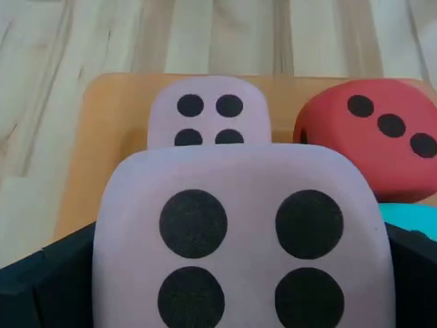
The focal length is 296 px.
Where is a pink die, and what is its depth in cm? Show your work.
Pixel: (243, 246)
Edges: (96, 235), (386, 235)
Size in pixels = 386 - 96 = 290 px
True size ≈ 7.6 cm
Depth = focal length × true size / size in pixels = 296 × 7.6 / 290 = 7.8 cm
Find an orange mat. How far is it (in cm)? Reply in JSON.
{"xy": [117, 101], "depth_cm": 23.8}
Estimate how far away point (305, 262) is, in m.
0.07
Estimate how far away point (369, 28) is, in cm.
31.6
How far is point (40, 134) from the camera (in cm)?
27.7
